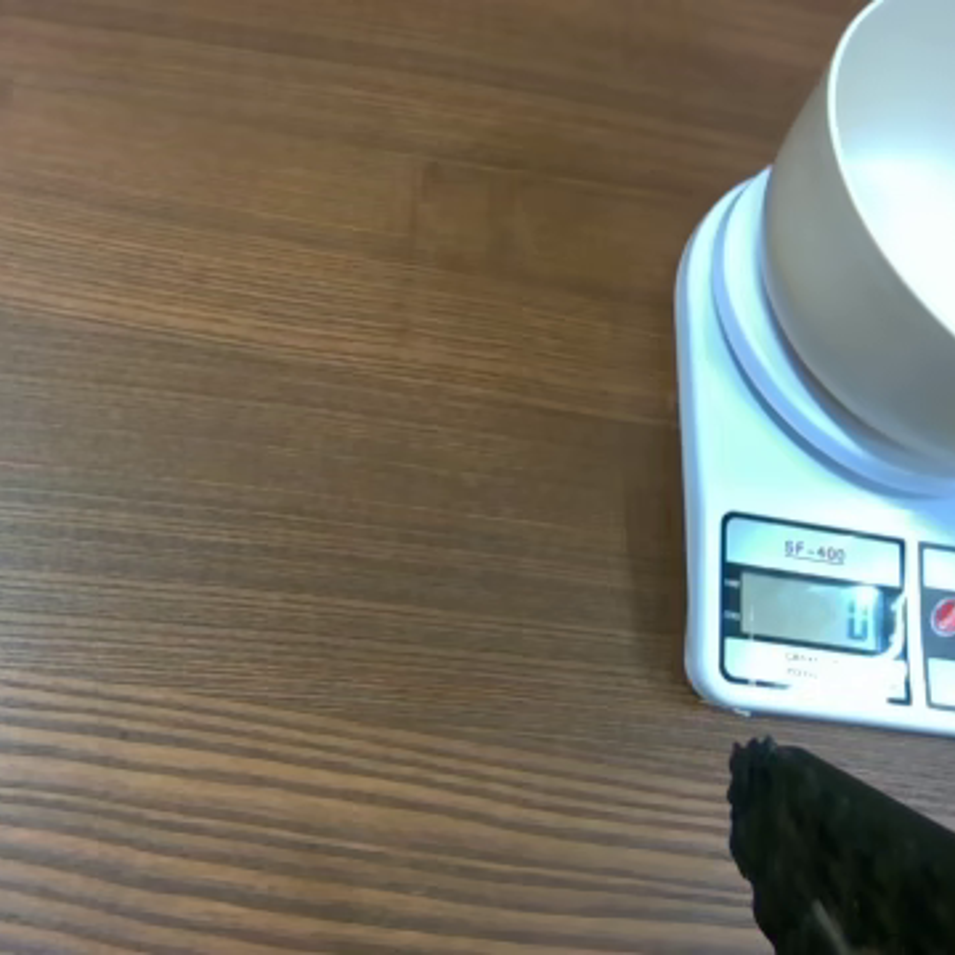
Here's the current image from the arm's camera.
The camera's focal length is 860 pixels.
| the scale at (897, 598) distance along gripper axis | 16.8cm |
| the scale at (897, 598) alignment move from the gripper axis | Right by 18.1cm, then down by 8.9cm |
